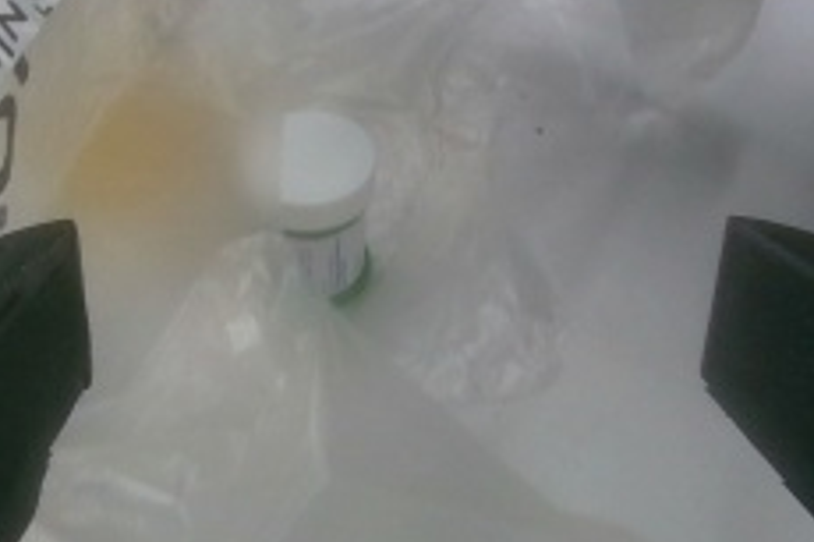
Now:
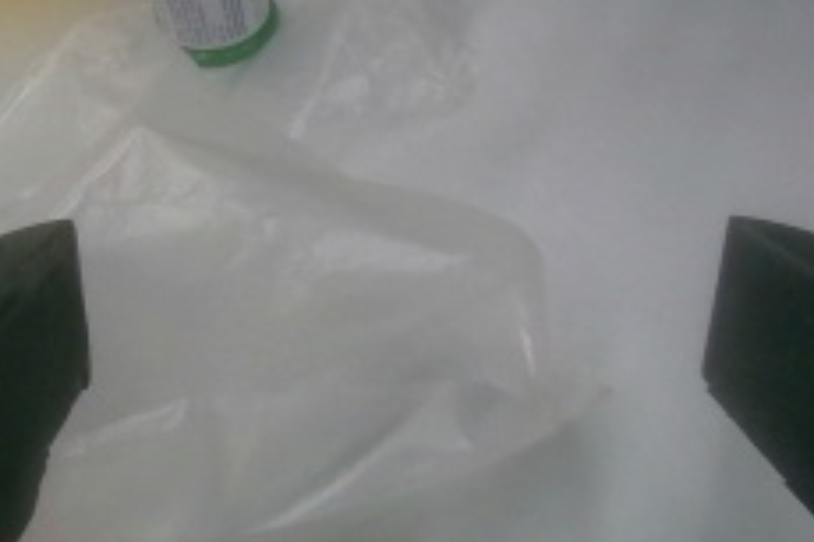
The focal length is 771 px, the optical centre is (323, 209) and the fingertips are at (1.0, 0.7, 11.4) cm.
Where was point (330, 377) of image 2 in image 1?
out of view
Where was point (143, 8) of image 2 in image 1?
[258, 239]
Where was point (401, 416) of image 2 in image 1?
out of view
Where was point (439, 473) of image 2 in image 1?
out of view
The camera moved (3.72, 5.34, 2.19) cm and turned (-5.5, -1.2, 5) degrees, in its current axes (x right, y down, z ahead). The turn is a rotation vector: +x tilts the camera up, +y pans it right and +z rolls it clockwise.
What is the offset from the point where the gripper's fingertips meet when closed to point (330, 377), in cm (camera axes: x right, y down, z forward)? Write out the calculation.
In image 1: out of view, so can't triangulate
Depth by eye ~ 17.5 cm
Right of the camera = (x - centre x) * depth / focal length = (330 - 323) * 17.5 / 771 = 0.2 cm
Down from the camera = (y - centre y) * depth / focal length = (377 - 209) * 17.5 / 771 = 3.8 cm
From the fingertips = (right, down, depth) - fingertips = (0.2, 3.8, 17.5) - (1.0, 0.7, 11.4) = (-0.8, 3.1, 6.1) cm
Is that point where the fingertips would close? no
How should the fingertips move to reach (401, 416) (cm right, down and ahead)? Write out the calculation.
In image 1: out of view, so can't triangulate
Depth by eye ~ 16.9 cm
Right of the camera = (x - centre x) * depth / focal length = (401 - 323) * 16.9 / 771 = 1.7 cm
Down from the camera = (y - centre y) * depth / focal length = (416 - 209) * 16.9 / 771 = 4.5 cm
From the fingertips = (right, down, depth) - fingertips = (1.7, 4.5, 16.9) - (1.0, 0.7, 11.4) = (0.7, 3.8, 5.5) cm
Is that point where the fingertips would close? no
